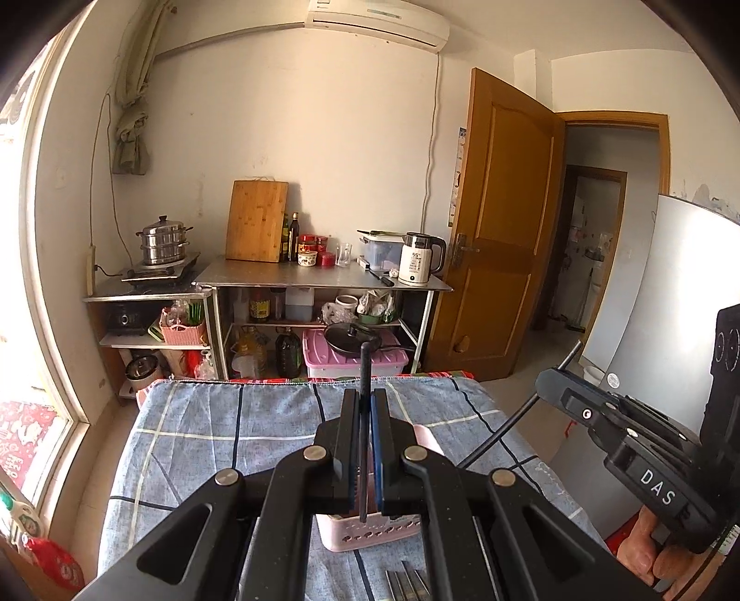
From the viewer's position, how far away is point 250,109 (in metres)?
1.127

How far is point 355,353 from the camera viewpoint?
1.393 meters

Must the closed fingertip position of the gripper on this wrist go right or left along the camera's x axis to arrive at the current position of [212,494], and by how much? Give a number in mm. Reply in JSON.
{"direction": "left", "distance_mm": 42}

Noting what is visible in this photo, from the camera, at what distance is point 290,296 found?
1521mm

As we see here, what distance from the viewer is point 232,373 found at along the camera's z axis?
55.04 inches

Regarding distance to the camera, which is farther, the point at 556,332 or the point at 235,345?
the point at 556,332

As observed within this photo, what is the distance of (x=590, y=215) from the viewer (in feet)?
8.386

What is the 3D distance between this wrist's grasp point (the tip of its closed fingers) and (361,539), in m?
0.294

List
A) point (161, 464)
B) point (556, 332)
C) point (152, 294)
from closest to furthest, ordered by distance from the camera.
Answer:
point (161, 464) < point (152, 294) < point (556, 332)

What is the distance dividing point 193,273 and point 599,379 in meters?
3.114

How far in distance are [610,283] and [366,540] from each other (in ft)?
9.682

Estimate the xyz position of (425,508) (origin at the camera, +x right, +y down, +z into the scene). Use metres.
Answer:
(0.016, 0.051, 0.065)

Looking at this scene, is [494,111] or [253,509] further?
[494,111]

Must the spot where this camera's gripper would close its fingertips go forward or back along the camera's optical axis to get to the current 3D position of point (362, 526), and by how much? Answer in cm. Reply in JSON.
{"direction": "forward", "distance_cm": 13.5}

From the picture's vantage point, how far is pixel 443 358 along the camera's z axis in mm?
1717

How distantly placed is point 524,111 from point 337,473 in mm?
1880

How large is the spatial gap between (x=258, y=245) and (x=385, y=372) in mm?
959

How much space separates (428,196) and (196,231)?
1.392m

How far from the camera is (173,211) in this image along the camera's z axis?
1.241 m

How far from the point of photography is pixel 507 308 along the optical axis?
1.687 meters

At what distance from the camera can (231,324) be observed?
4.689 feet

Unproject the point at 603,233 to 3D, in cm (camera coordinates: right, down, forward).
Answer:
(308.0, -117.2, 259.3)

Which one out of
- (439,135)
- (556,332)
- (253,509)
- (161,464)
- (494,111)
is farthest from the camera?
(556,332)

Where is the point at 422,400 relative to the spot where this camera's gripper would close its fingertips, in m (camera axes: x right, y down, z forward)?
(0.122, 0.135, 0.475)

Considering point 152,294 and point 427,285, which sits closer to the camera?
point 152,294

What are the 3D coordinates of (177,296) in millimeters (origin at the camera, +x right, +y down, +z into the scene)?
(-800, -115, 1006)

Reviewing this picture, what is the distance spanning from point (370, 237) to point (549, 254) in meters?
1.235
